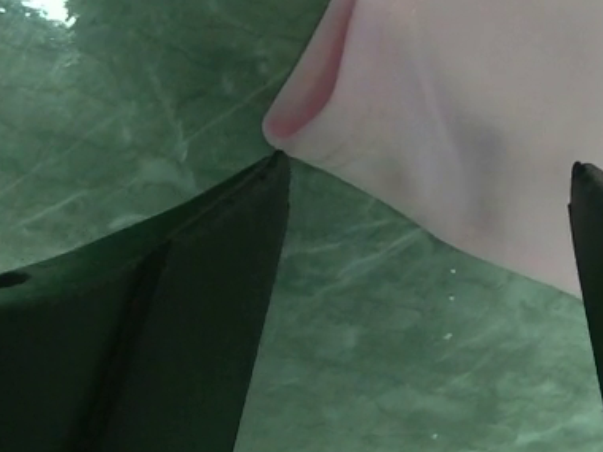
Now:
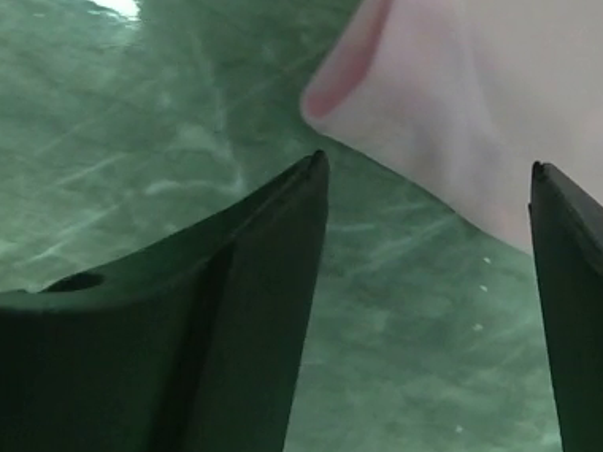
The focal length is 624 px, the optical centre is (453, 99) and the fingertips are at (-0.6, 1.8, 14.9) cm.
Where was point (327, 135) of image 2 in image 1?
[292, 156]
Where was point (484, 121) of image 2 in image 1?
[444, 136]
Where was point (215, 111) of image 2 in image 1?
[176, 144]
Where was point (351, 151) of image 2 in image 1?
[316, 171]
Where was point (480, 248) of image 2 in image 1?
[445, 260]
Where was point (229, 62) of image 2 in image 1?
[188, 95]
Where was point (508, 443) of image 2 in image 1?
[483, 445]
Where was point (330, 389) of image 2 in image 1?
[306, 406]
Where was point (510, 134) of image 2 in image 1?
[469, 147]
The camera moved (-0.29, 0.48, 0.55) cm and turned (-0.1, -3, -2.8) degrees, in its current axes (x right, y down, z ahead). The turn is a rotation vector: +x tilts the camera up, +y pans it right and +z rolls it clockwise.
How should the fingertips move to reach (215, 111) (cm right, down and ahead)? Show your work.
In image 1: (176, 144)
Lens distortion: small
With the camera's turn undone = (176, 144) rotated by (0.1, 3, 2.8) degrees = (212, 129)
Disparity in y = 129 - 111 = 18 px
Pixels from centre = 129 - 99 = 30 px
Depth = (focal length · move down - pixels from centre · move ahead) / disparity = (624 · 0.48 - 30 · 0.55) / 18 = (299.52 - 16.5) / 18 = 283.02 / 18 = 15.7 cm
Right of the camera = (x - centre x) · depth / focal length = (215 - 453) · 15.7 / 624 = -6.0 cm
Down from the camera = (y - centre y) · depth / focal length = (111 - 99) · 15.7 / 624 = 0.3 cm
Offset = (right, down, depth) - fingertips = (-6.0, 0.3, 15.7) - (-0.6, 1.8, 14.9) = (-5.4, -1.5, 0.8) cm
Would the fingertips close on that exact spot? no
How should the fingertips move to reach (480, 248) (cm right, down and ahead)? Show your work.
In image 1: (445, 260)
Lens distortion: small
With the camera's turn undone = (445, 260) rotated by (0.1, 3, 2.8) degrees = (470, 259)
Disparity in y = 259 - 248 = 11 px
Pixels from centre = 259 - 99 = 160 px
Depth = (focal length · move down - pixels from centre · move ahead) / disparity = (624 · 0.48 - 160 · 0.55) / 11 = (299.52 - 88) / 11 = 211.52 / 11 = 19.2 cm
Right of the camera = (x - centre x) · depth / focal length = (480 - 453) · 19.2 / 624 = 0.8 cm
Down from the camera = (y - centre y) · depth / focal length = (248 - 99) · 19.2 / 624 = 4.6 cm
Offset = (right, down, depth) - fingertips = (0.8, 4.6, 19.2) - (-0.6, 1.8, 14.9) = (1.4, 2.8, 4.3) cm
Would the fingertips close on that exact spot? no
